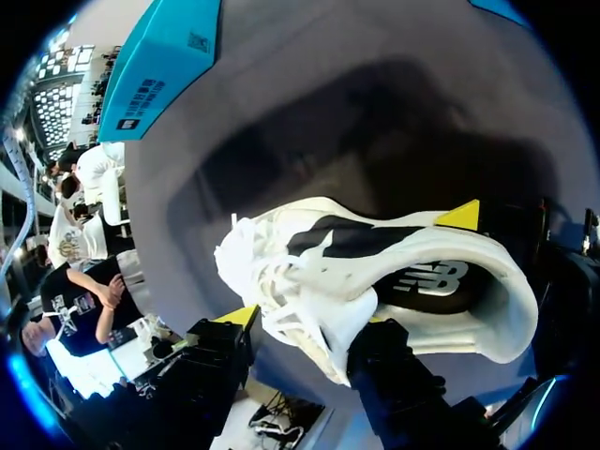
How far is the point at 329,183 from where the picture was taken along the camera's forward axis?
18.8 cm

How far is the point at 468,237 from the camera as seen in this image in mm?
92

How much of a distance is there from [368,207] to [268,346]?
0.274m

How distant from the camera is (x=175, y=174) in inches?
12.19

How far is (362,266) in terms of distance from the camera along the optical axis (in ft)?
0.301

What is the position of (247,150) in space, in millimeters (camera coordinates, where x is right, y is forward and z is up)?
(-61, 223, 96)

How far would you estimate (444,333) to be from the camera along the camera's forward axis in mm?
95

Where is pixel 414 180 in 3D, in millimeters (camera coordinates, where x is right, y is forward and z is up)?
(103, 150, 44)

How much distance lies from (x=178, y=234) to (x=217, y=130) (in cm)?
22.3

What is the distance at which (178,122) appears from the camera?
0.280 metres

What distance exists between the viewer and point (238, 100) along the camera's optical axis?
0.212 metres

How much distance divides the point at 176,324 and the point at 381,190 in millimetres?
680

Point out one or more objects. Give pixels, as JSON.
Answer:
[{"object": "white tongue", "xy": [328, 310]}]

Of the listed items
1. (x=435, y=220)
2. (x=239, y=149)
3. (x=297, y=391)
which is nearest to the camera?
(x=435, y=220)

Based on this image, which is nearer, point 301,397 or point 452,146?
point 452,146

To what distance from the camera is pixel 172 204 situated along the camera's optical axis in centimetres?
33.4

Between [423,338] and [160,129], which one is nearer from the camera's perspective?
[423,338]

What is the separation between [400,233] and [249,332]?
10.3cm
